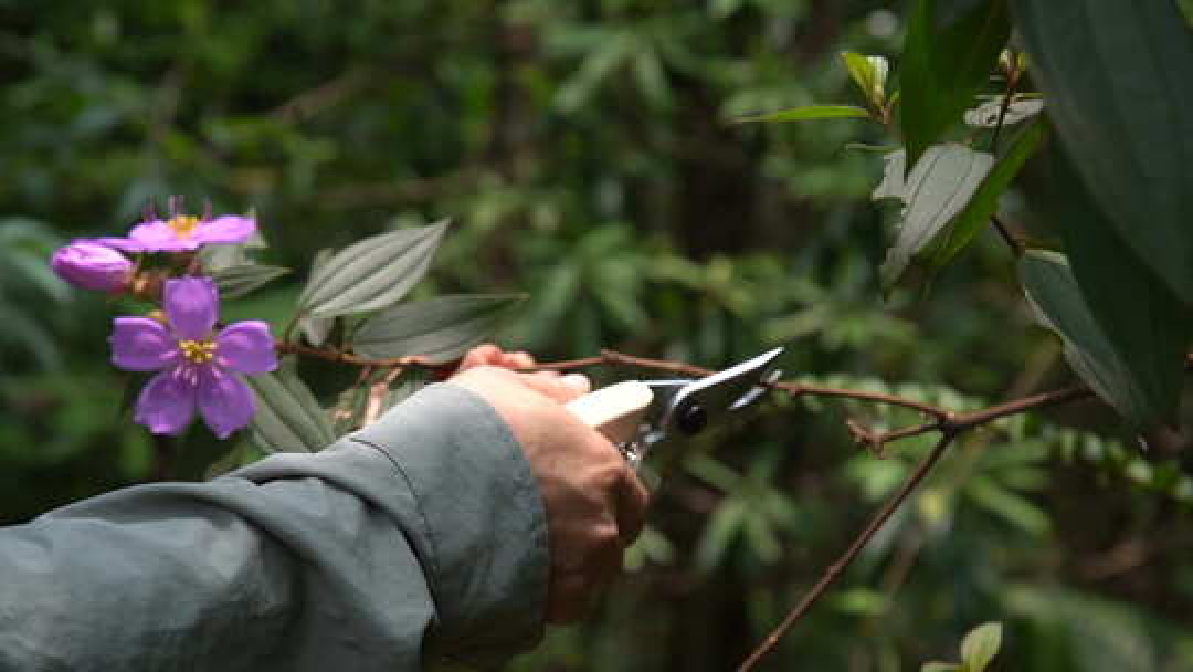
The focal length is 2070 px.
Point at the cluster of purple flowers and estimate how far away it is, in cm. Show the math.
Location: (182, 328)
Endpoints: (129, 233), (233, 432)
Span in pixels = sqrt((233 - 129)**2 + (432 - 233)**2) = 225 px
Actual span ~ 12.2 cm
Distance = focal length * actual span / span in pixels = 2070 * 12.2 / 225 = 112.2 cm
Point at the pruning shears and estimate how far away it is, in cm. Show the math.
Location: (672, 405)
Endpoints: (588, 425), (778, 374)
Span in pixels = sqrt((778 - 588)**2 + (425 - 374)**2) = 197 px
Actual span ~ 10.4 cm
Distance = focal length * actual span / span in pixels = 2070 * 10.4 / 197 = 109.3 cm
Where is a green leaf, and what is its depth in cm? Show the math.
Location: (1123, 299)
Endpoints: (1054, 155), (1174, 423)
Span in pixels = sqrt((1174 - 1054)**2 + (423 - 155)**2) = 294 px
Actual span ~ 11.6 cm
Distance = focal length * actual span / span in pixels = 2070 * 11.6 / 294 = 81.7 cm
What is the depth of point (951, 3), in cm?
80.2
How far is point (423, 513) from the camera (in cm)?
97.1
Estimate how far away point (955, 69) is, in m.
0.869
